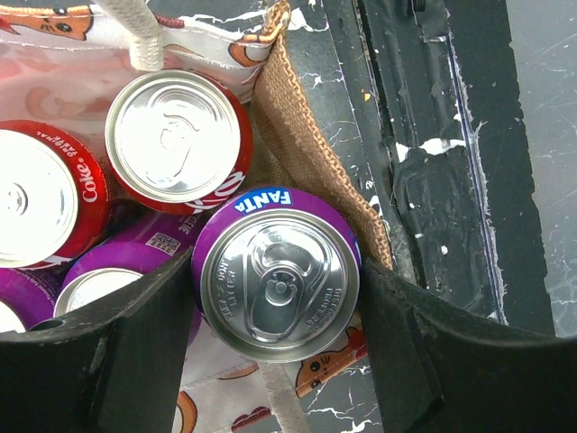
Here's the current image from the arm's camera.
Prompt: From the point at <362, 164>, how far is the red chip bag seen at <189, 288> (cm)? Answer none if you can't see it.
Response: none

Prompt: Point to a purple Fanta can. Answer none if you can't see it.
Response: <275, 275>

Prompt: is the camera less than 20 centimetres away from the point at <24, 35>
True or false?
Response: True

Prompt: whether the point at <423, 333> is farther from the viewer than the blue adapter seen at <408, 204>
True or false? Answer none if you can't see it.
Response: none

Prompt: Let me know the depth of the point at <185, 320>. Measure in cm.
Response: Approx. 10.1 centimetres

